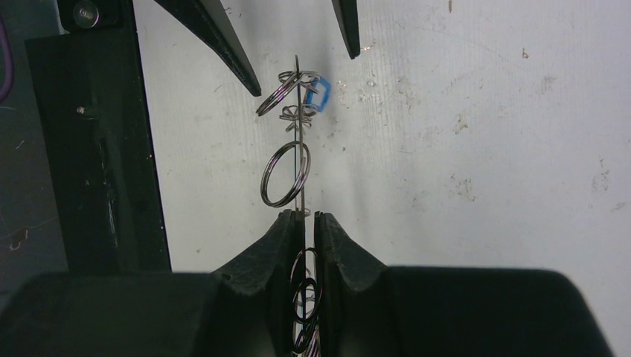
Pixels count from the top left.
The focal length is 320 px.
The distance from the camera to the point at (443, 135) comes out to 35 cm.
The point at (57, 91) sits 38 cm from the camera.
In this image, the depth of the point at (588, 64) is roughly 33 cm.
The range from the camera to the point at (473, 124) is 35 cm.
From where the picture was taken, the point at (353, 112) is about 35 cm away.
The point at (417, 111) is at a depth of 35 cm.
Along the camera's viewing axis, the point at (562, 64) is 33 cm out.
